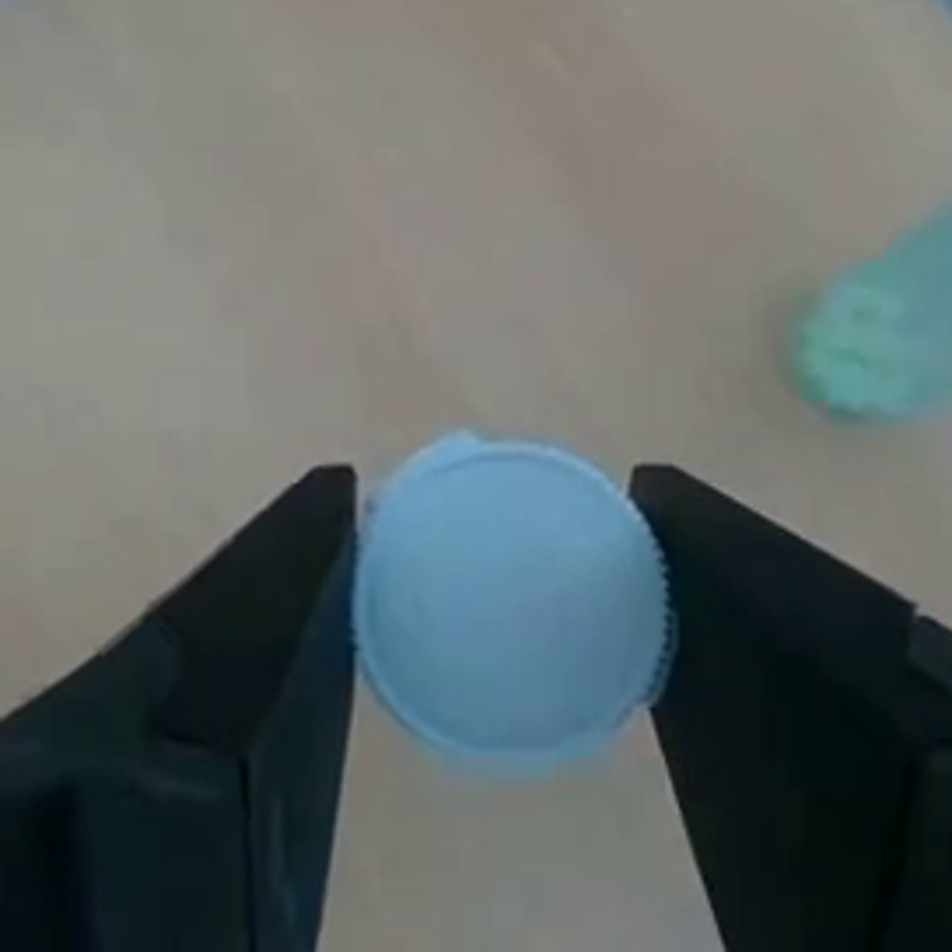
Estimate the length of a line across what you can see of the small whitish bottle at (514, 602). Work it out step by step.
Real size ≈ 2.5 cm
Opposite edges: (514, 442), (514, 768)
Size in pixels = 768 - 442 = 326 px
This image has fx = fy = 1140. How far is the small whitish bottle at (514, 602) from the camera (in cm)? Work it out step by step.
Distance = focal length * real size / size in pixels = 1140 * 2.5 / 326 = 8.7 cm
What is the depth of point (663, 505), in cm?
9.5
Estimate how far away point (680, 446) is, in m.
0.164
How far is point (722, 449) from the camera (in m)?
0.165
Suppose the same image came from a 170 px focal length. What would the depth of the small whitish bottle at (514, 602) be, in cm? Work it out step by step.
Distance = focal length * real size / size in pixels = 170 * 2.5 / 326 = 1.3 cm
